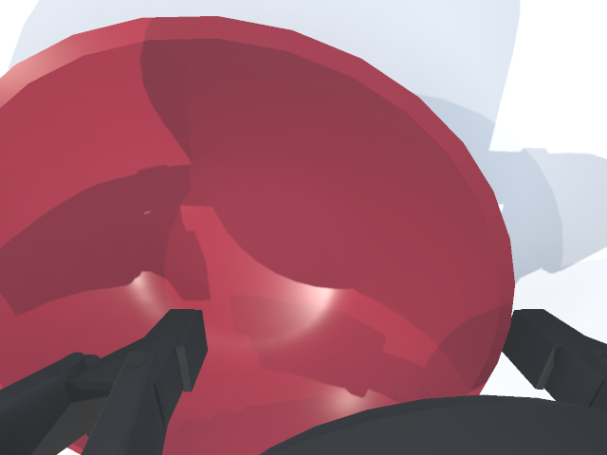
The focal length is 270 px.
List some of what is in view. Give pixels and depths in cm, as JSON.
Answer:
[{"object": "bowl", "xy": [246, 226], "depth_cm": 9.1}]

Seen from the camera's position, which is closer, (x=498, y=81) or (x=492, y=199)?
(x=492, y=199)

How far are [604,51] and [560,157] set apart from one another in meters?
0.029

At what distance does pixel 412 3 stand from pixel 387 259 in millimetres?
71

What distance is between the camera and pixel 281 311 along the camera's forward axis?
10.4 cm

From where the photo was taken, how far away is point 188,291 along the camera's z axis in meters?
0.101

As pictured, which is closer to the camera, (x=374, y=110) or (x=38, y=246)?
(x=374, y=110)

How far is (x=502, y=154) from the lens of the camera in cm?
8.6

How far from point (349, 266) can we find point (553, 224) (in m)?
0.072

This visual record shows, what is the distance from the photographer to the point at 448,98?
0.261 ft

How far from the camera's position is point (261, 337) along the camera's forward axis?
0.357 ft

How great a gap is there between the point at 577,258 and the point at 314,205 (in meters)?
0.098

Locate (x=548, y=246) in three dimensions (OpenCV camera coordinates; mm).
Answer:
(88, 7, 97)

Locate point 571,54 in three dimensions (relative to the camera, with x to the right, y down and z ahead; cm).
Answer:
(7.4, -4.8, 7.5)

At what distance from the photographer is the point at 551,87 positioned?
0.258 feet

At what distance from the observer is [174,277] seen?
98 millimetres

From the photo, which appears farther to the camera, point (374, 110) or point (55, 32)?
point (55, 32)

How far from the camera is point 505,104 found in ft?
0.263
